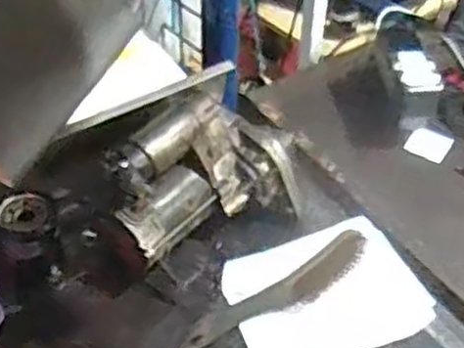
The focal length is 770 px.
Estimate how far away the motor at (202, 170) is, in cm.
87.2
